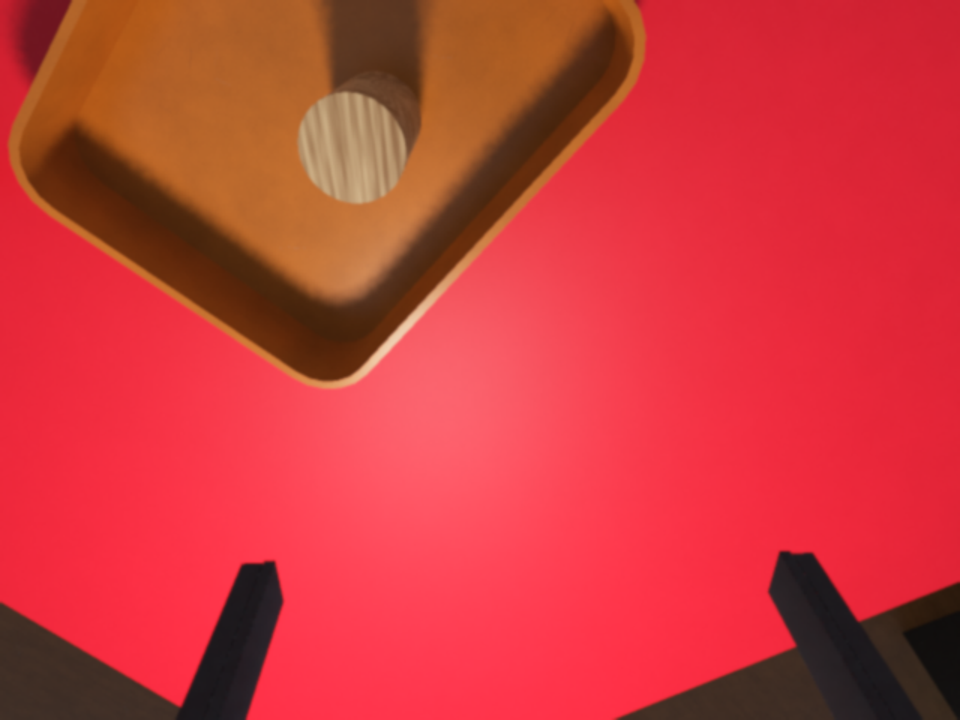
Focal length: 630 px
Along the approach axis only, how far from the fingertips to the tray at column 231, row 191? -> 25.8 centimetres.
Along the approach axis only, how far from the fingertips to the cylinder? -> 18.2 centimetres.
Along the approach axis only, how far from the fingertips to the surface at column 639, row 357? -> 26.1 centimetres.
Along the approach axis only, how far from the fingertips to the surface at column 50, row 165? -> 23.4 centimetres.
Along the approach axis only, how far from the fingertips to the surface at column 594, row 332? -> 26.0 centimetres.
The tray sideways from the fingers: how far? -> Left: 13.9 centimetres.
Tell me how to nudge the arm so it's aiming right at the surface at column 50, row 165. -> Left: 21.6 centimetres and up: 3.4 centimetres.
